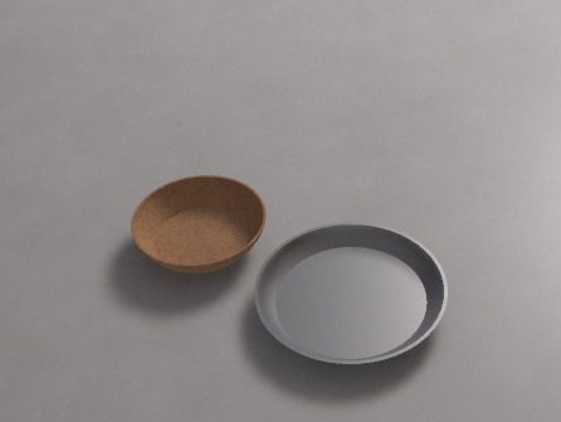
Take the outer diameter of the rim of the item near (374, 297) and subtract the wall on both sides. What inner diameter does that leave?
roughly 5 inches
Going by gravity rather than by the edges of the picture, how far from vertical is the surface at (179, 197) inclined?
roughly 34°
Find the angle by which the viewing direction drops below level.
roughly 42°
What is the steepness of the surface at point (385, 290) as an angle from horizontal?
roughly 0°
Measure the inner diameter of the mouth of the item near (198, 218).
roughly 4 inches
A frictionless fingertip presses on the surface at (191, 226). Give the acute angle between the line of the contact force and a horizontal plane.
roughly 90°
